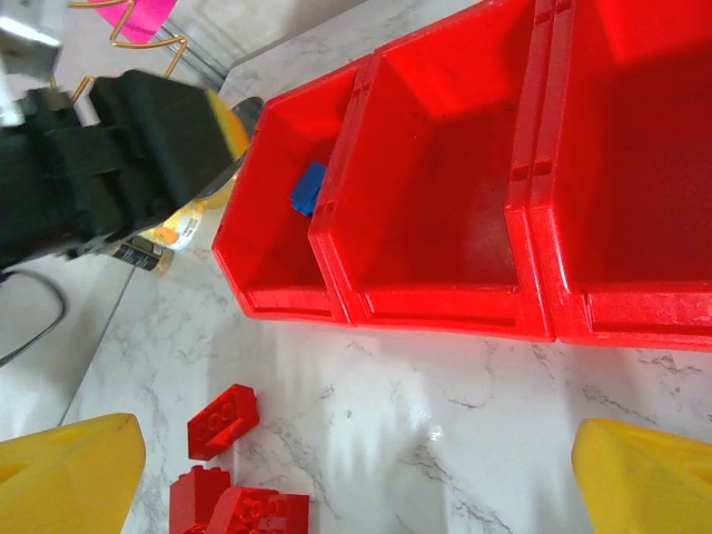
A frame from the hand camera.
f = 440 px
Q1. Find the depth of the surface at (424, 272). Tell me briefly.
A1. About 288 millimetres from the camera.

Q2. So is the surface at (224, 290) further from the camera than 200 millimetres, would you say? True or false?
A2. true

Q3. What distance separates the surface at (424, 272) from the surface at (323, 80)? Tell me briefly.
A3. Best guess: 164 millimetres.

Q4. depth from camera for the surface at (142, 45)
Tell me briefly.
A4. Around 485 millimetres.

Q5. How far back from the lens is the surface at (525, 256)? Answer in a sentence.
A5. The camera is 181 millimetres from the surface at (525, 256).

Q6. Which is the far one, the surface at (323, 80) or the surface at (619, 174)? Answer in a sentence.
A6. The surface at (323, 80) is further away.

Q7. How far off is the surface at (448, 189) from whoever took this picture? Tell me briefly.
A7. 303 millimetres from the camera.

